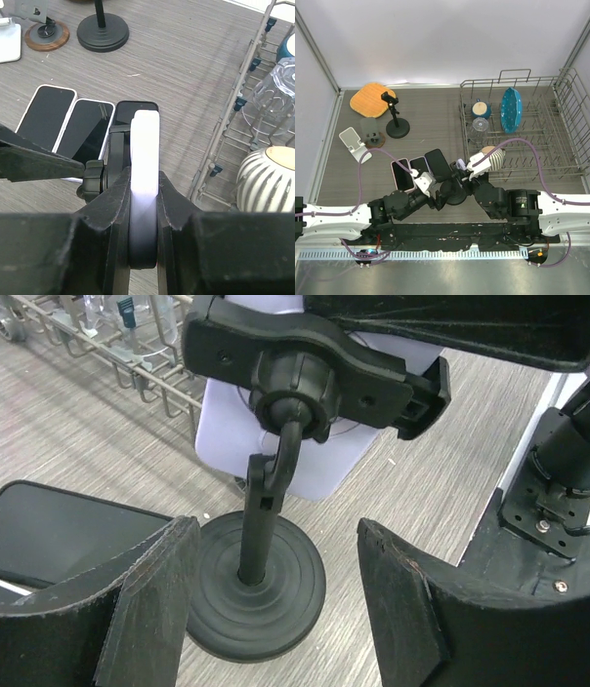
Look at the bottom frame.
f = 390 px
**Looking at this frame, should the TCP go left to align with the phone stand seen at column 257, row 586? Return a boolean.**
True

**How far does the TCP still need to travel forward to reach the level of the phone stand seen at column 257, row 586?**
~3.4 centimeters.

